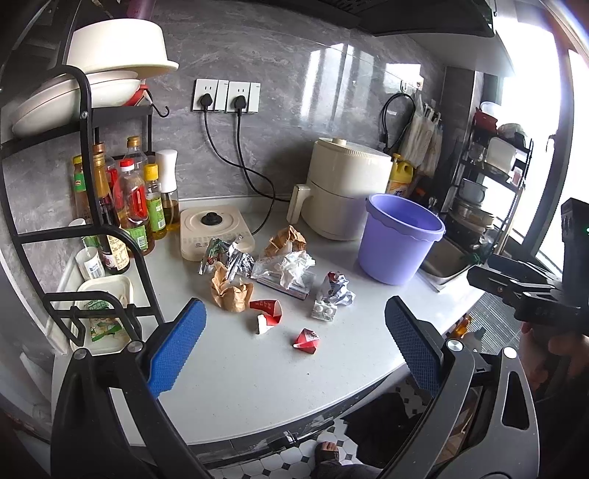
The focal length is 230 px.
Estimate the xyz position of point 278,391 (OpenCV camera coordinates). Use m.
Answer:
(-0.021, 0.214, 0.259)

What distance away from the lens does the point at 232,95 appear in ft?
1.615

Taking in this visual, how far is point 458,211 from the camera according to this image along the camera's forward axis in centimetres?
75.8

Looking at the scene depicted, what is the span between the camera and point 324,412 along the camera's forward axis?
0.892 feet

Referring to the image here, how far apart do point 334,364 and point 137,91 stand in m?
0.552

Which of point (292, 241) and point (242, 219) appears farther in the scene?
point (242, 219)

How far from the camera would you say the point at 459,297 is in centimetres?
48.3

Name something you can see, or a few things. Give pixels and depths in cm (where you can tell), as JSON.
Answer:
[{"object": "white counter", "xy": [250, 380], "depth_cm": 26.8}, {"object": "blister pack", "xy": [324, 310], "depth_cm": 38.5}, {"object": "red folded wrapper", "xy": [306, 339], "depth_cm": 33.7}, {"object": "flat cooker", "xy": [215, 230], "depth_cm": 53.0}, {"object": "black rack", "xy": [86, 234]}, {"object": "purple bucket", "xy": [399, 243], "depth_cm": 42.2}]

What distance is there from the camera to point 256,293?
41.8 centimetres

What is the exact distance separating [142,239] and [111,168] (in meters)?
0.178

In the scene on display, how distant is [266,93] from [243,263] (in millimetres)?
459

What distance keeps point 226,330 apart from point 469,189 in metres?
1.012

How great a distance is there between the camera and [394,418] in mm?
708

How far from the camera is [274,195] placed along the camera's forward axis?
2.327 ft

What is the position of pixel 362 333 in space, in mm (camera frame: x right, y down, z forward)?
(122, 174, 368)

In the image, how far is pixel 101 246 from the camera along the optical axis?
0.328 meters

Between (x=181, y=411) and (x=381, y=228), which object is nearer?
(x=181, y=411)

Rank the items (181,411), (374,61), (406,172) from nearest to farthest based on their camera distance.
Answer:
(181,411) < (374,61) < (406,172)
